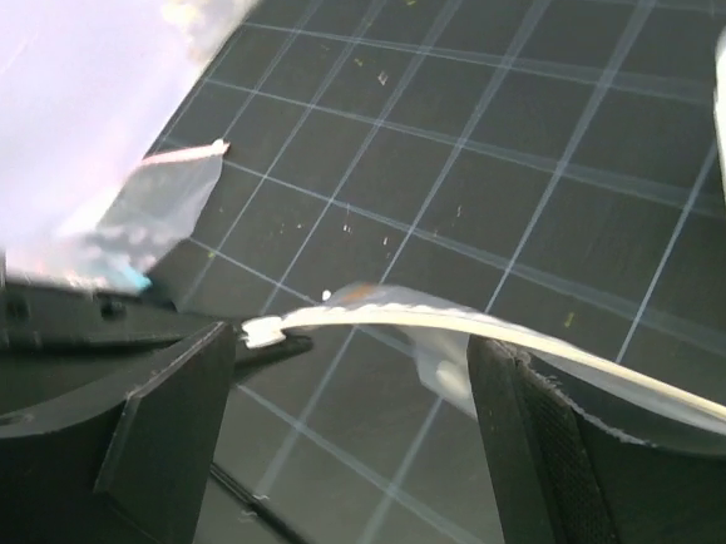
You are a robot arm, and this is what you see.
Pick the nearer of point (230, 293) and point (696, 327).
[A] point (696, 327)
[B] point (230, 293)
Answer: A
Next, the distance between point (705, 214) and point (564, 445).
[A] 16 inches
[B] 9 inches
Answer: A
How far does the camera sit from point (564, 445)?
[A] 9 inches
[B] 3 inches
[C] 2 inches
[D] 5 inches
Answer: B
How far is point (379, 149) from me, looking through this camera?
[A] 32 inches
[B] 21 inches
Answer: B
